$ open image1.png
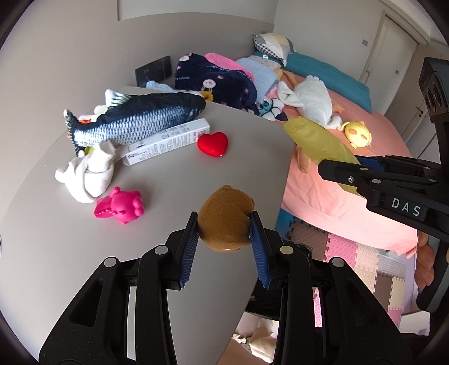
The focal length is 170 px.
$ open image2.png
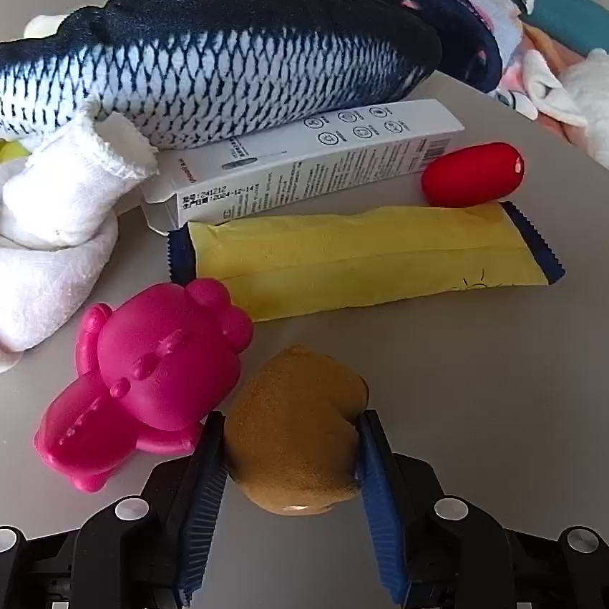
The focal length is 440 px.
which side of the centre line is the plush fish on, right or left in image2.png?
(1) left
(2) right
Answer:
1
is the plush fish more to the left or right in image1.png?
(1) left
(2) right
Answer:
1
